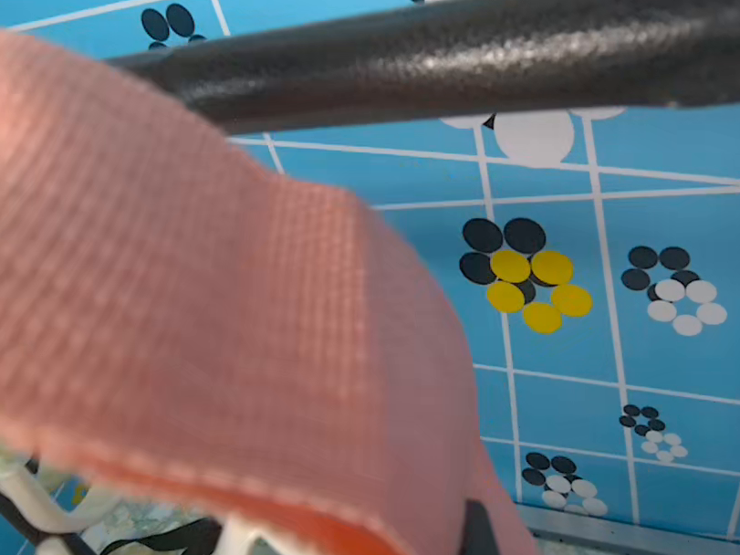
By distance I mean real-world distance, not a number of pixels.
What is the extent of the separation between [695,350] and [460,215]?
0.675 ft

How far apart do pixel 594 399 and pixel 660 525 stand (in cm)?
16.9

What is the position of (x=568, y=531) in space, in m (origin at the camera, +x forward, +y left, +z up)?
(0.625, -0.200, -0.230)

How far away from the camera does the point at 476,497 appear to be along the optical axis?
96 mm

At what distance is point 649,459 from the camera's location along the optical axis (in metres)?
0.564

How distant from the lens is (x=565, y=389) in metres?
0.549

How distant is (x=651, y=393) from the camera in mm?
513

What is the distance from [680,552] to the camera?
0.573 m

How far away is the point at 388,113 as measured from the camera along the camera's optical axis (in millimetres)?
87

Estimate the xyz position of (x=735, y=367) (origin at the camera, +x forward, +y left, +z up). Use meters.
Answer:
(0.461, -0.282, -0.063)

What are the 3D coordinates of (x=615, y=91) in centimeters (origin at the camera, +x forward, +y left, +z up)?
(7.1, -3.0, 2.1)

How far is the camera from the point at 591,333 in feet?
1.624

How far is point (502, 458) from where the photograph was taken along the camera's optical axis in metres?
0.646

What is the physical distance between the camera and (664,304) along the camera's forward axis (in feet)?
1.474

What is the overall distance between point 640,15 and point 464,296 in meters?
0.463
